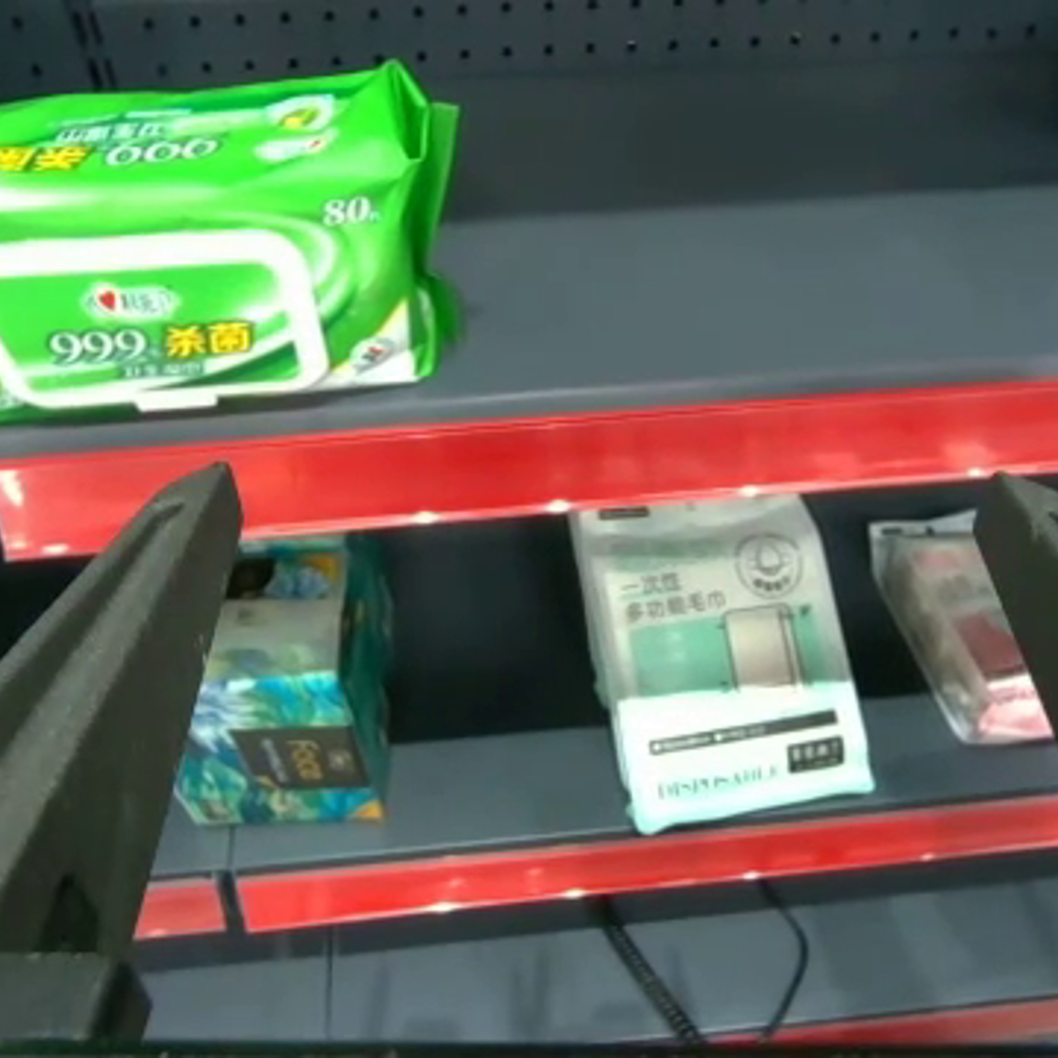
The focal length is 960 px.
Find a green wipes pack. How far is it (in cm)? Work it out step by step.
Pixel: (116, 236)
Edge pixels: (100, 95), (123, 411)
Size in the image = sqrt((123 - 100)^2 + (411 - 95)^2) = 317 px
Physical size: about 11.0 cm
Distance = focal length * physical size / size in the image = 960 * 11.0 / 317 = 33.3 cm
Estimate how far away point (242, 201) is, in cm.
30.0
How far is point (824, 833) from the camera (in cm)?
68.9
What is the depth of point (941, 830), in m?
0.701
